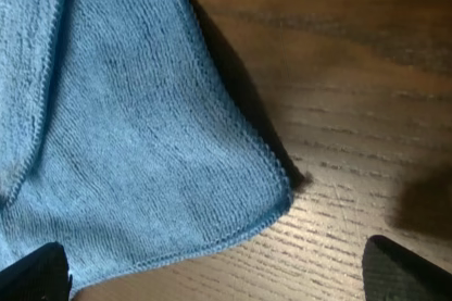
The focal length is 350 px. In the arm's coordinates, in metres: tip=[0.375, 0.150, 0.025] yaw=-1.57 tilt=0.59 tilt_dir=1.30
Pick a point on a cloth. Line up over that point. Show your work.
Cloth: at (110, 161)
Going straight down, the gripper lands at: (254, 222)
Offset right in the picture ≈ -0.074 m
Offset up in the picture ≈ 0.005 m
Picture right, in the arm's axes = (cos(yaw), sin(yaw)) = (cos(-1.57), sin(-1.57)) = (0.001, -1.000)
Picture up, in the arm's axes = (-sin(yaw), cos(yaw)) = (1.000, 0.001)
Move = offset right * picture right + offset up * picture up = -0.074 * (0.001, -1.000) + 0.005 * (1.000, 0.001) = (0.005, 0.074) m
Goal = tip + move = (0.375, 0.150) + (0.005, 0.074) = (0.380, 0.224) m
Length of the move = sqrt(0.005^2 + 0.074^2) = 0.074 m
Lined up to begin with (within 0.02 m)? 0.074 >= 0.02, so no
